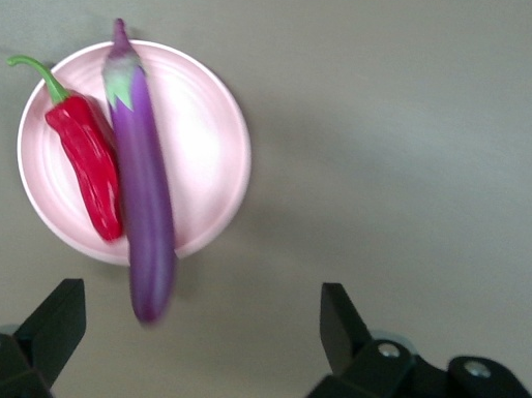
Question: How big is the long glossy purple eggplant at column 144, row 181 along its longest side, in centimetres?
Answer: I'd put the long glossy purple eggplant at column 144, row 181 at 25.2 centimeters.

Question: Is the long glossy purple eggplant at column 144, row 181 more than 7 centimeters wide, edge to edge? Answer yes or no.
Answer: no

Question: Let me check the distance from the long glossy purple eggplant at column 144, row 181 to the pink plate at column 203, row 134. (Unit: centimetres)
Answer: roughly 7.7 centimeters

Question: What's the depth of the long glossy purple eggplant at column 144, row 181 in this frame, in centimetres?
Answer: Its depth is about 33.0 centimeters.

